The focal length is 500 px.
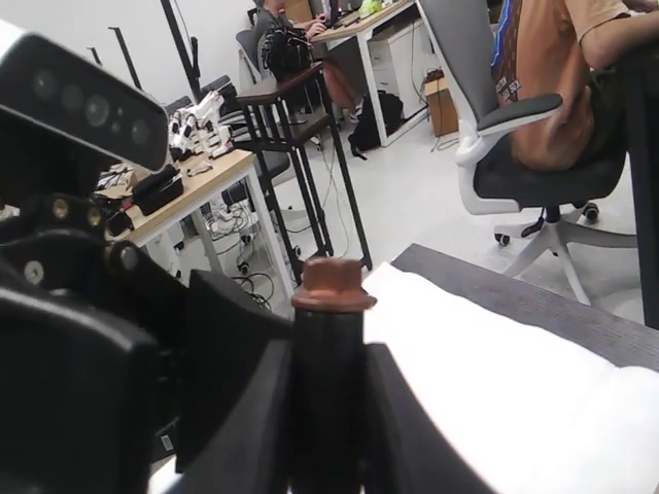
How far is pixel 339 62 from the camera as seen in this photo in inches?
137.70

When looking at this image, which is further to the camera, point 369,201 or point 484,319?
point 369,201

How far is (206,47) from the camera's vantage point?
337.5cm

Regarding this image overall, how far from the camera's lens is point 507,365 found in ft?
1.818

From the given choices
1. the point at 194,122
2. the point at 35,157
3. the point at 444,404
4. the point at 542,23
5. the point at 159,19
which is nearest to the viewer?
the point at 35,157

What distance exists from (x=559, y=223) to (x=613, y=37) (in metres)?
0.978

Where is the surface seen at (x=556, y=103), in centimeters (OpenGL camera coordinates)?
(46.3, 25.1, -107.1)

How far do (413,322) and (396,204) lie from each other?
211.5cm

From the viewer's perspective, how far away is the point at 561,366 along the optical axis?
530 millimetres

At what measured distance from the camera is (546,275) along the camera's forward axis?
1903 millimetres

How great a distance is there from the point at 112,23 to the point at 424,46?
6.893ft

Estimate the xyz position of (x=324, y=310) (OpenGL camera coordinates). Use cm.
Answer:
(-0.1, -1.9, -11.4)

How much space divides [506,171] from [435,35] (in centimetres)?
39.9

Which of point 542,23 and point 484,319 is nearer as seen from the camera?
point 484,319

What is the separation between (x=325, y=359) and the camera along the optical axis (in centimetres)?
11.4

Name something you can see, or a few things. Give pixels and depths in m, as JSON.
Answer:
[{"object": "sleeve", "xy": [331, 401], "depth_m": 0.114}, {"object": "bolt", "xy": [333, 285], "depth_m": 0.117}]

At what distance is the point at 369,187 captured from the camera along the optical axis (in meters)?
3.084

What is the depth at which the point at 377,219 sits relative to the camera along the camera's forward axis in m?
2.691
